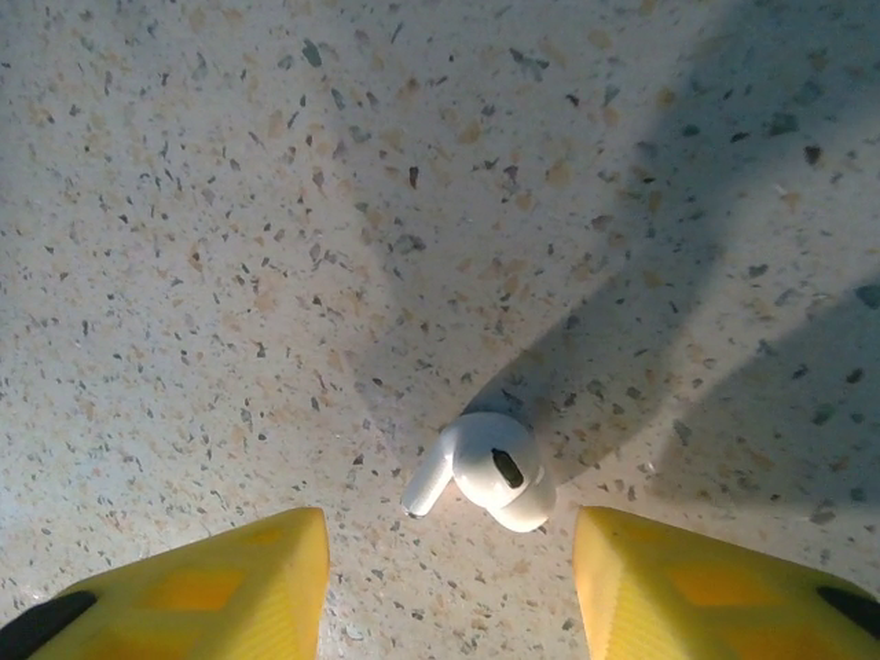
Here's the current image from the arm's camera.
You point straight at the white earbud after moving 6 mm to the right and 13 mm up.
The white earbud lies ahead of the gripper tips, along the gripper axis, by 6 mm.
